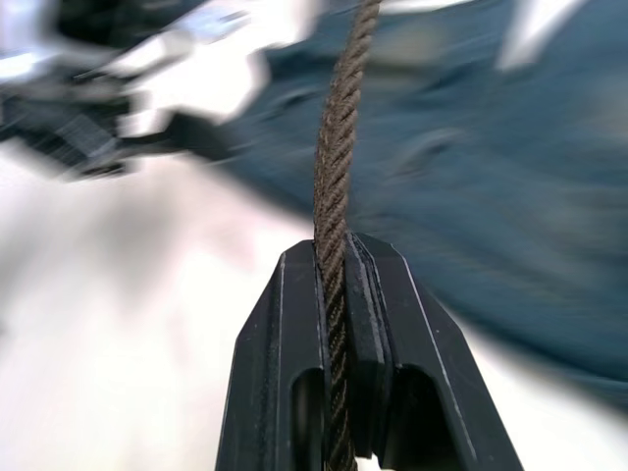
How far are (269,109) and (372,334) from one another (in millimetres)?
380

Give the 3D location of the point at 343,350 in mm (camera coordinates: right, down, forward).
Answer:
(5, 20, 64)

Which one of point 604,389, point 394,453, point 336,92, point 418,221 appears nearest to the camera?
point 394,453

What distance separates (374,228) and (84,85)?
0.192m

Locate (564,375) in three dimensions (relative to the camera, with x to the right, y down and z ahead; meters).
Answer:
(0.126, 0.072, 0.187)

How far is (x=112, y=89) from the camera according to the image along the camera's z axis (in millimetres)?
211

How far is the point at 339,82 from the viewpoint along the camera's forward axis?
0.279 ft

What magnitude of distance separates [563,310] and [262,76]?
1.286ft

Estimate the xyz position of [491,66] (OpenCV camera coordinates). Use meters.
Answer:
(0.161, -0.149, 0.341)

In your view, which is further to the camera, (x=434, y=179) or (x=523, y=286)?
(x=434, y=179)

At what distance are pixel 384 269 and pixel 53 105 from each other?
209 millimetres

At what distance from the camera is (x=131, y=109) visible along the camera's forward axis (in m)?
0.220

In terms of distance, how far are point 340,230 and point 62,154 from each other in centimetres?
19.7

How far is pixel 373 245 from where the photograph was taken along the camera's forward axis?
80 millimetres

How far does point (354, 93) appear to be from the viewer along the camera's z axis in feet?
0.267

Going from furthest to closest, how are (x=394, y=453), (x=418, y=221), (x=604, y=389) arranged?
(x=418, y=221) > (x=604, y=389) > (x=394, y=453)

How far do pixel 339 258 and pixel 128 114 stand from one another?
198 mm

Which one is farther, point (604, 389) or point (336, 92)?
point (604, 389)

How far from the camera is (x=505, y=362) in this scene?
202 mm

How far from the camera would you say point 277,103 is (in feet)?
1.343

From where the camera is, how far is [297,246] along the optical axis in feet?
0.257

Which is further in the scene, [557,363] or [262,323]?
[557,363]

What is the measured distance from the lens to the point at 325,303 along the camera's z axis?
0.066 metres
